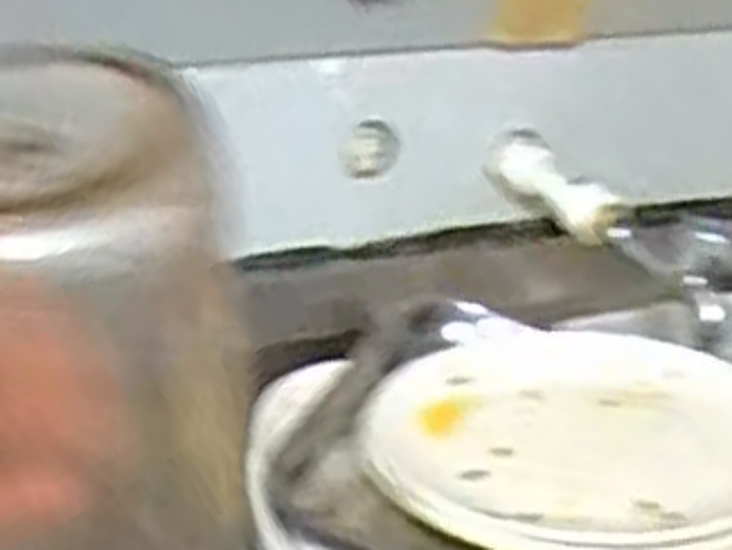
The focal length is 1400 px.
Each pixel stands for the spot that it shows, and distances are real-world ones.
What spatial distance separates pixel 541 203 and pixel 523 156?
0.201ft

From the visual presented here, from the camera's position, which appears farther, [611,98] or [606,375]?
[611,98]

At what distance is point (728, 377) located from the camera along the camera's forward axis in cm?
97.7

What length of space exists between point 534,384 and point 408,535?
0.636 feet

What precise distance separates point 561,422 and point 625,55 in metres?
0.441

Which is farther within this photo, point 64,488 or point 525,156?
point 525,156

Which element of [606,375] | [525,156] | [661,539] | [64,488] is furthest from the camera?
[525,156]

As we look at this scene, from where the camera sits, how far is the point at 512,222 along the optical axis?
1.237 meters

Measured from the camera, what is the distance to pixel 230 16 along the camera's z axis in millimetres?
1022

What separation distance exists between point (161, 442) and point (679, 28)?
0.971 meters

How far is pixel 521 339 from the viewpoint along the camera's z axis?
3.395 feet

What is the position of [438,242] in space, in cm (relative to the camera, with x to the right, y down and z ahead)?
(6.1, -2.8, 121.3)

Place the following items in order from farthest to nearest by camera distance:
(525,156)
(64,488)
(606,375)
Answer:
1. (525,156)
2. (606,375)
3. (64,488)

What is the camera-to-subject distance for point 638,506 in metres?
0.821

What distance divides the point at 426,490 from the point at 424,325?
0.206 meters

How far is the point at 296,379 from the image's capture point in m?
0.956

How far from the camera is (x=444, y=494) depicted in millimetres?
856

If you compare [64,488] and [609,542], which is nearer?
[64,488]

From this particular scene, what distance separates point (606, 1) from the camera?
1.224 metres

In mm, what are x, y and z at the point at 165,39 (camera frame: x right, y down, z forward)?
(-145, -170, 1008)

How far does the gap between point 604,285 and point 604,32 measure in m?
0.219

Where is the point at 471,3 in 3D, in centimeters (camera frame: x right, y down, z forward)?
(8.4, -21.7, 113.8)

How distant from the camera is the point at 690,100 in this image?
1.310m
